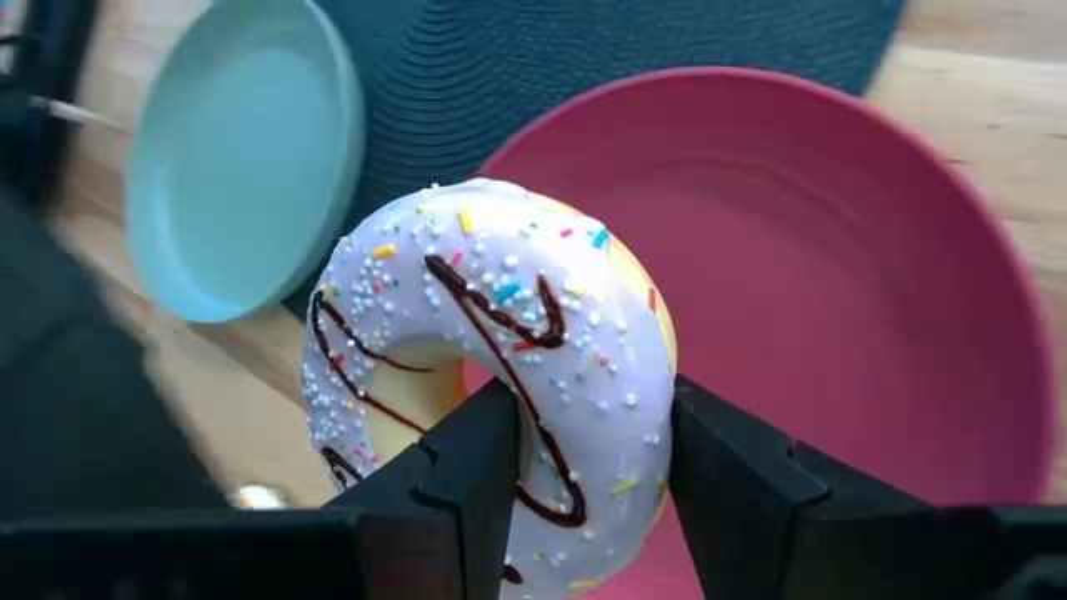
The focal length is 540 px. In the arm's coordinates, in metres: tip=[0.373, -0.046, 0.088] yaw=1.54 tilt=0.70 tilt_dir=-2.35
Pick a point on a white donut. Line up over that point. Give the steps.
White donut: at (492, 360)
Where the gripper would land: (592, 394)
Offset right in the image ≈ -0.006 m
Offset up in the image ≈ 0.007 m
Image right, in the arm's axes = (cos(yaw), sin(yaw)) = (cos(1.54), sin(1.54)) = (0.031, 1.000)
Image up, in the arm's axes = (-sin(yaw), cos(yaw)) = (-1.000, 0.031)
Move = offset right × image right + offset up × image up = -0.006 × (0.031, 1.000) + 0.007 × (-1.000, 0.031) = (-0.007, -0.006) m
New position = tip + move = (0.373, -0.046) + (-0.007, -0.006) = (0.366, -0.052) m
Distance to move = √((-0.007)² + (-0.006)²) = 0.009 m
Already lined up (within 0.02 m)? 0.009 < 0.02, so yes
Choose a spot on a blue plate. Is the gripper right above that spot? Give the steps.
Blue plate: at (250, 167)
Where the gripper would land: (592, 394)
Offset right in the image ≈ -0.266 m
Offset up in the image ≈ 0.118 m
Image right, in the arm's axes = (cos(yaw), sin(yaw)) = (cos(1.54), sin(1.54)) = (0.031, 1.000)
Image up, in the arm's axes = (-sin(yaw), cos(yaw)) = (-1.000, 0.031)
Move = offset right × image right + offset up × image up = -0.266 × (0.031, 1.000) + 0.118 × (-1.000, 0.031) = (-0.126, -0.262) m
New position = tip + move = (0.373, -0.046) + (-0.126, -0.262) = (0.247, -0.308) m
Distance to move = √((-0.126)² + (-0.262)²) = 0.291 m
Lined up (within 0.02 m)? 0.291 ≥ 0.02, so no
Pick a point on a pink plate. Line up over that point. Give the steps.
Pink plate: at (834, 250)
Where the gripper would land: (592, 394)
Offset right in the image ≈ 0.041 m
Offset up in the image ≈ 0.040 m
Image right, in the arm's axes = (cos(yaw), sin(yaw)) = (cos(1.54), sin(1.54)) = (0.031, 1.000)
Image up, in the arm's axes = (-sin(yaw), cos(yaw)) = (-1.000, 0.031)
Move = offset right × image right + offset up × image up = 0.041 × (0.031, 1.000) + 0.040 × (-1.000, 0.031) = (-0.039, 0.042) m
New position = tip + move = (0.373, -0.046) + (-0.039, 0.042) = (0.334, -0.004) m
Distance to move = √((-0.039)² + 0.042²) = 0.057 m
Already lined up (within 0.02 m)? 0.057 ≥ 0.02, so no
